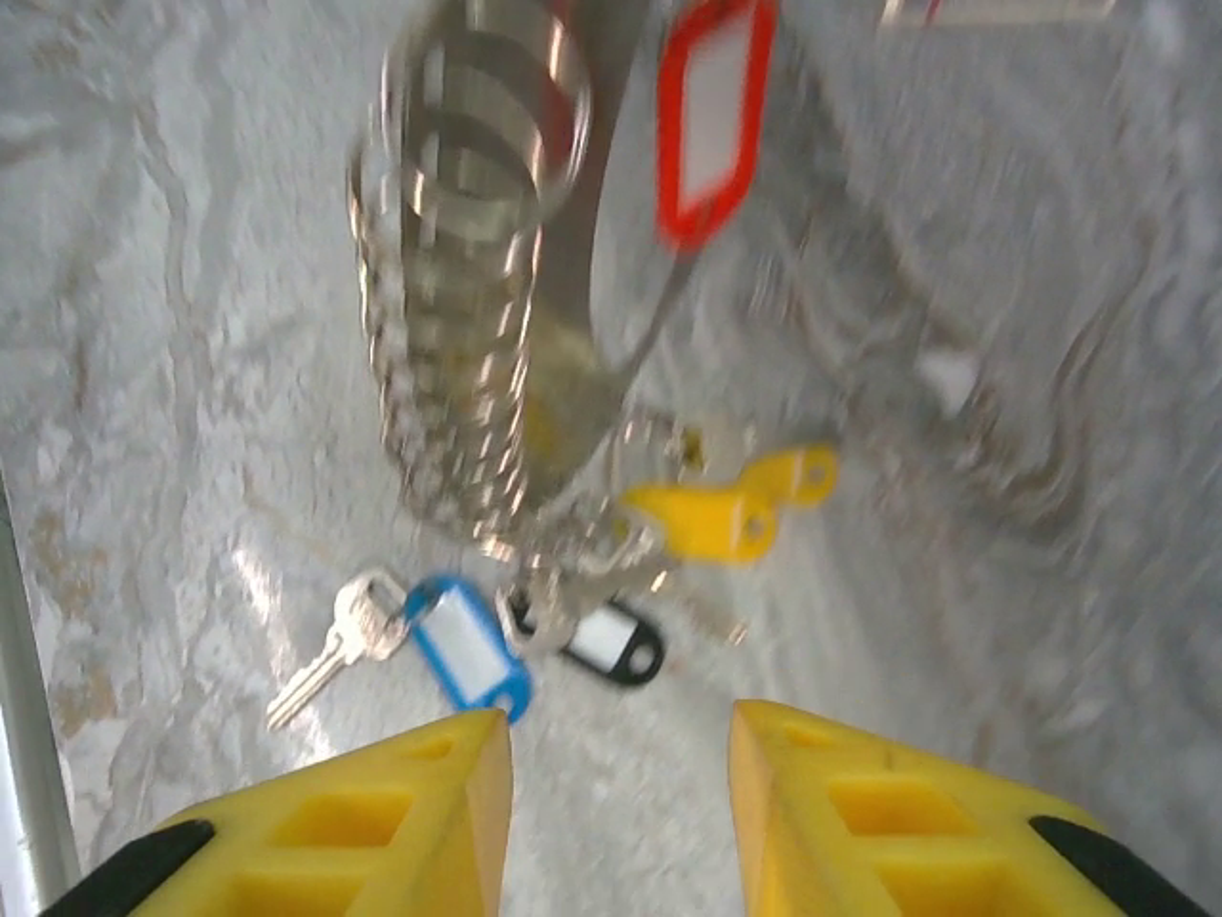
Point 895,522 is 0 millimetres above the table.
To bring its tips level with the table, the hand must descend 120 millimetres.
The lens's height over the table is 220 millimetres.
